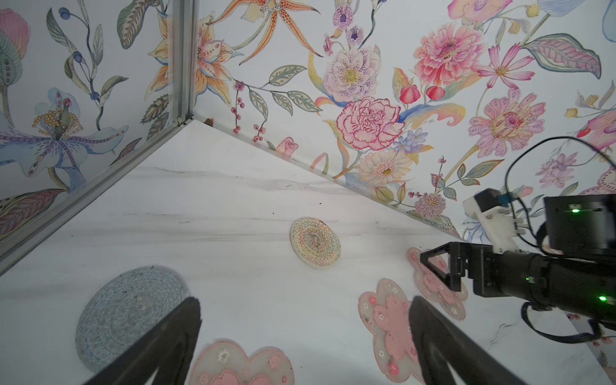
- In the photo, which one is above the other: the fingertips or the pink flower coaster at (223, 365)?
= the fingertips
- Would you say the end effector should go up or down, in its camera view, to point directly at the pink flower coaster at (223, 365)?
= down
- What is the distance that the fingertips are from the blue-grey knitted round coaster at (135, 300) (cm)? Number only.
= 27.2
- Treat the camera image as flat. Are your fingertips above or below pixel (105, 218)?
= below
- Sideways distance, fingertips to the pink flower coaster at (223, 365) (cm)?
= 9.3 left
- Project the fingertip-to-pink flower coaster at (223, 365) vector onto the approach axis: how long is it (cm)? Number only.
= 7.8
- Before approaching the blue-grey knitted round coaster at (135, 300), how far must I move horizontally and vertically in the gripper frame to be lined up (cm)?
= 20.1 left, 14.2 down
